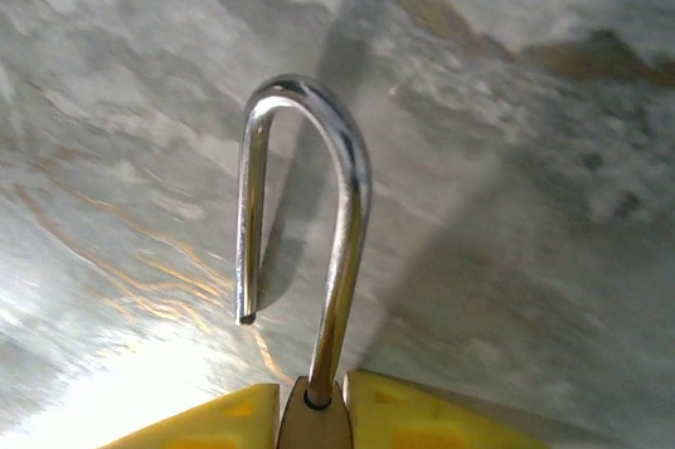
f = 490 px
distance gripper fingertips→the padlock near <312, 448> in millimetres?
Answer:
16 mm
